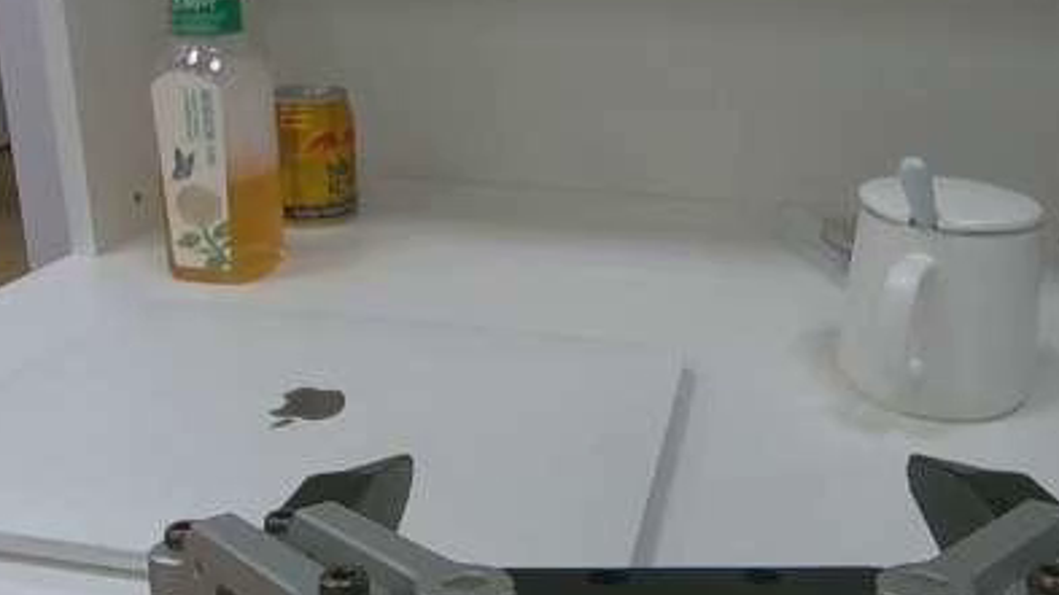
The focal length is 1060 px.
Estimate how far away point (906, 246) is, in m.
0.469
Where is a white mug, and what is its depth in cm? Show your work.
Location: (941, 310)
Endpoints: (929, 415), (959, 180)
Span in pixels = sqrt((959 - 929)^2 + (415 - 180)^2) = 237 px
Actual span ≈ 11.1 cm
Depth = focal length * actual span / span in pixels = 1060 * 11.1 / 237 = 49.6 cm
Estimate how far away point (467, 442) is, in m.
0.432
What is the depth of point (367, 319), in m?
0.553
